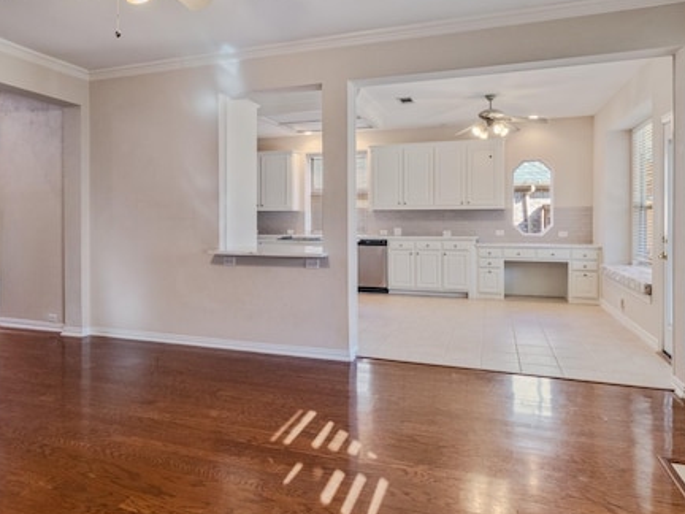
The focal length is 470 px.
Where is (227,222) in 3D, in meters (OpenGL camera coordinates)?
(-1.12, 0.34, -4.44)

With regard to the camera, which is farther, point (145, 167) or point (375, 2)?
point (145, 167)

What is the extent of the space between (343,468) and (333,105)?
278cm

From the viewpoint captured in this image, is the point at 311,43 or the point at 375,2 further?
the point at 311,43

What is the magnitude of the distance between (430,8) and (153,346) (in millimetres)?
3747

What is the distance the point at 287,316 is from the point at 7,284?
3366 mm

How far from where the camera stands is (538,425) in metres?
2.85

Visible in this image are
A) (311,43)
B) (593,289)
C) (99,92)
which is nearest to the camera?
(311,43)

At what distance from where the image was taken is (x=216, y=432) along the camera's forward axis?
2.69 m

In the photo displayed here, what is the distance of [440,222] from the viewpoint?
783 centimetres

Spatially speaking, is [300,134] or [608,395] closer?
[608,395]

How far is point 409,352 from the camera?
428cm

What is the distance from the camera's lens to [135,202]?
14.9 feet

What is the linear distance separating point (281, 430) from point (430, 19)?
10.0 ft

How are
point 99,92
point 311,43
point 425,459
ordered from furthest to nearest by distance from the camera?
point 99,92
point 311,43
point 425,459

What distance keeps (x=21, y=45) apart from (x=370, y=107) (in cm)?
387

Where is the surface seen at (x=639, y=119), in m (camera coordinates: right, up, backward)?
(3.43, 1.61, -5.53)

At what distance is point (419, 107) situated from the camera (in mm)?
6226

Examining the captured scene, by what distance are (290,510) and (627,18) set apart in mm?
3662

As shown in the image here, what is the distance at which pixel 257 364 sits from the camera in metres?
3.94

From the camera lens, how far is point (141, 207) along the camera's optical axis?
451cm

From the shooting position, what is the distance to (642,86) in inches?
189

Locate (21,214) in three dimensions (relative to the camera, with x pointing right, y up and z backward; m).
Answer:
(-3.57, 0.47, -4.95)
